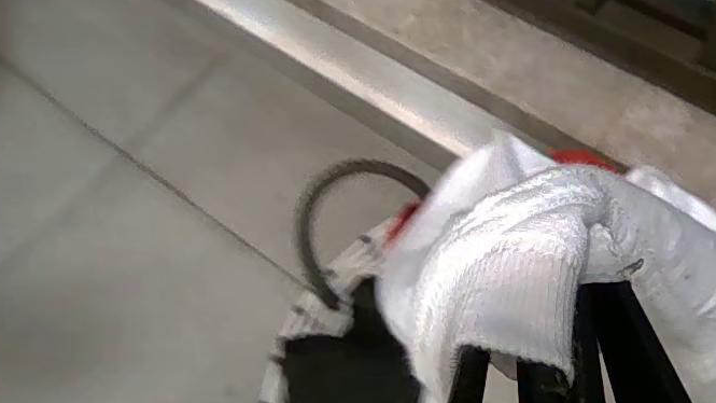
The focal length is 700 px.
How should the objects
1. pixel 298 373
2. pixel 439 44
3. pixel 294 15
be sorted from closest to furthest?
pixel 298 373 → pixel 439 44 → pixel 294 15

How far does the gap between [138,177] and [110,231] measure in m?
0.092

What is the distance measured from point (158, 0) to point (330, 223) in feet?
1.861

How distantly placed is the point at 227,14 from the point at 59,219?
393 millimetres

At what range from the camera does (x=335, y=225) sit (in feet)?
3.253

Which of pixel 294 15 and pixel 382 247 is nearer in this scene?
pixel 382 247

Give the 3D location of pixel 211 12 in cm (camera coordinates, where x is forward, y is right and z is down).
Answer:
(117.9, -21.9, -29.1)

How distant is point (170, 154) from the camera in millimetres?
1134

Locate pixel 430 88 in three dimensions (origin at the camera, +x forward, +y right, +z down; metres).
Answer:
(0.870, 0.091, -0.137)

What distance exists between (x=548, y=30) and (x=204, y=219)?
1.888ft

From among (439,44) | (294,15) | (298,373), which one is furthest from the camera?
(294,15)

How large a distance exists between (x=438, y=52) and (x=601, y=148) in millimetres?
202

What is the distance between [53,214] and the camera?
113.5 centimetres

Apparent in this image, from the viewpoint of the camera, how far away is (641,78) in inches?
25.54

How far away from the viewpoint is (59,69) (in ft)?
4.203

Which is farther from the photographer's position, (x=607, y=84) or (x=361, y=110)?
(x=361, y=110)

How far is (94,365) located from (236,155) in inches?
13.75

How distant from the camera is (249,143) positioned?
1106 millimetres

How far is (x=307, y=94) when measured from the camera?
1.120m

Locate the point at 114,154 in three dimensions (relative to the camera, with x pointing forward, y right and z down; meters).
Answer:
(1.162, -0.361, -0.068)

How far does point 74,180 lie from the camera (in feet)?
3.795

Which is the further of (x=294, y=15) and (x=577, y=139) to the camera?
(x=294, y=15)

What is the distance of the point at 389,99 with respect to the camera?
97.2 cm
